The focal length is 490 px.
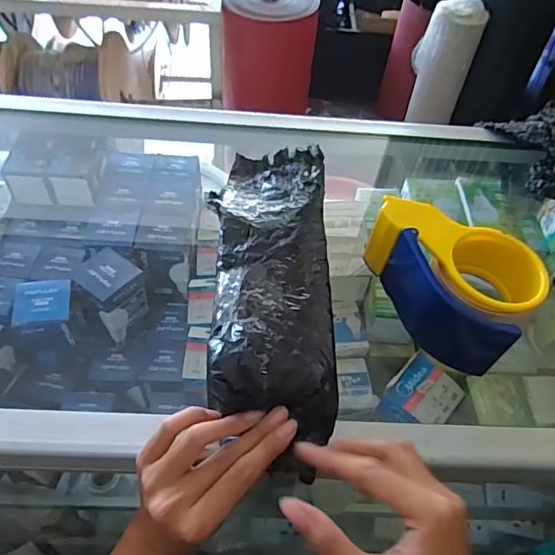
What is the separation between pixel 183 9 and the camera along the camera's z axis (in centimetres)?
121.9

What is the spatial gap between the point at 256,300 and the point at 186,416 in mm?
87

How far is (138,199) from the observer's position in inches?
21.82

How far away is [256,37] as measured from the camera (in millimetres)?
1320

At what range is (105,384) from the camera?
513mm

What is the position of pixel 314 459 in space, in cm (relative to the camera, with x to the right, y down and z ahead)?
(2.1, 10.2, 26.1)

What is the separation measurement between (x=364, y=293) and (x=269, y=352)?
275 mm

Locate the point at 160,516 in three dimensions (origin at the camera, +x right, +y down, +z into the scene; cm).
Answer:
(-6.5, 13.4, 25.7)

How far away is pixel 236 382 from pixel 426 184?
430 mm

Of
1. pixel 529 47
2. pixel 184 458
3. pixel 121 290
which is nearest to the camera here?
pixel 184 458

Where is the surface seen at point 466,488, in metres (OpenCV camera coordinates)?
(0.301, 0.338, 0.740)

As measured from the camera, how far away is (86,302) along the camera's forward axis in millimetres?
511

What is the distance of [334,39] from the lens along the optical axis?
1.611 metres

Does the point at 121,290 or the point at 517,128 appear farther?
the point at 517,128

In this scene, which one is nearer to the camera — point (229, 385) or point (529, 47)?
point (229, 385)

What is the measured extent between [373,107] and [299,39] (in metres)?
0.404

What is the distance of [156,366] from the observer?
0.524 metres

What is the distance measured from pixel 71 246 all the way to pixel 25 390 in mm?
160

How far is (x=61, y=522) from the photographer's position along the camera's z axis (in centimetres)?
71.5

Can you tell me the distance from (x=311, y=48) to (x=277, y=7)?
13.5 cm

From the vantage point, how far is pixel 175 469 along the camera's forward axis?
268 millimetres

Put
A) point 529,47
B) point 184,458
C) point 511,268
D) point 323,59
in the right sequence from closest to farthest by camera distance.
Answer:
1. point 184,458
2. point 511,268
3. point 529,47
4. point 323,59

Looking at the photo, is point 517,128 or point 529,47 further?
point 529,47
